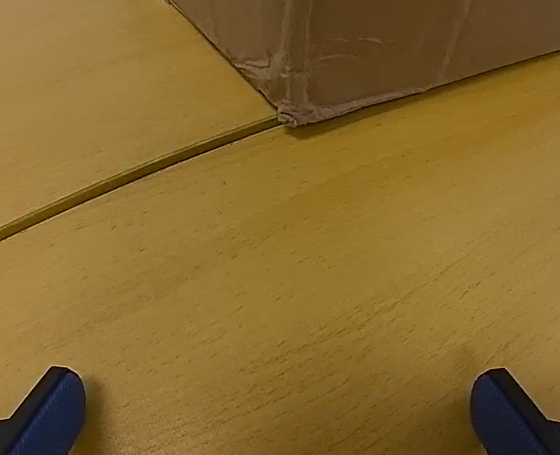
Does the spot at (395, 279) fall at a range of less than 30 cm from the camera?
Yep
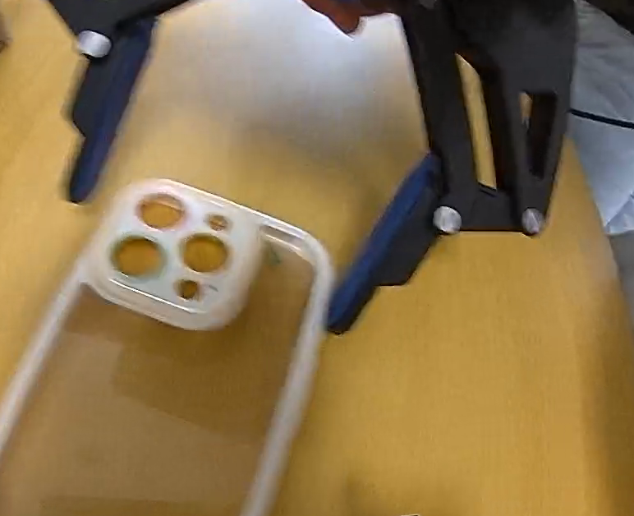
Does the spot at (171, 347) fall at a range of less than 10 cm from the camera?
Nope
